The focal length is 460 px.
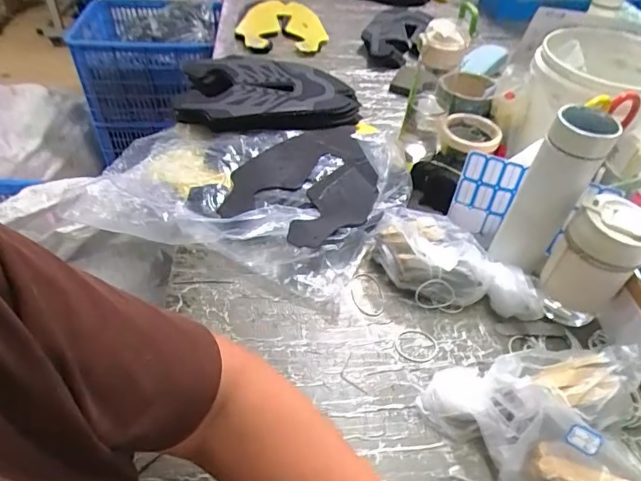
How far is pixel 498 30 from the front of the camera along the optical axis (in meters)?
1.22

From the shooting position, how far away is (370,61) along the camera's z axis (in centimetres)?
107.0

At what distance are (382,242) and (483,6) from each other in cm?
100.8

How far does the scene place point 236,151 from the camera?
0.72 m

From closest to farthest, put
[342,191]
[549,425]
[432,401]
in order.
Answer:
1. [549,425]
2. [432,401]
3. [342,191]

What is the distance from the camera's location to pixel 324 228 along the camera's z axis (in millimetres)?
613

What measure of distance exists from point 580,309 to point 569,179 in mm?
161

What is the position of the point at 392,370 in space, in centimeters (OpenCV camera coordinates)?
(8.1, 14.6, 51.9)

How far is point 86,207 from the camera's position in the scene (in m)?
0.61

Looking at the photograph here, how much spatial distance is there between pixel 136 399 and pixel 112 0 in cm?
159.1

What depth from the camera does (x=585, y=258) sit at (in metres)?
0.51

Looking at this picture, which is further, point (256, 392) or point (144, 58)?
point (144, 58)

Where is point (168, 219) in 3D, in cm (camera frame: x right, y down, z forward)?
(-20.1, -2.8, 60.9)

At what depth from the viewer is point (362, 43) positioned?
1.08 m

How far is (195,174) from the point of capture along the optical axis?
0.69m

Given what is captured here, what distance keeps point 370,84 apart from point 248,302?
0.61 metres

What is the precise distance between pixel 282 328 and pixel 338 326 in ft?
0.22

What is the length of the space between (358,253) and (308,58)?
586 millimetres

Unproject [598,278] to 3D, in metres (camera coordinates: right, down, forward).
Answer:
(0.310, 0.042, 0.515)

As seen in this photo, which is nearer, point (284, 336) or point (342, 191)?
point (284, 336)

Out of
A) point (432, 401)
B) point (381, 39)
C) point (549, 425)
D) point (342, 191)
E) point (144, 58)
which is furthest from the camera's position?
point (144, 58)

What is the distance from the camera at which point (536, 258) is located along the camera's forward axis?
1.939 ft

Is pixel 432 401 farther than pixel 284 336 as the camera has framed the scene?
No
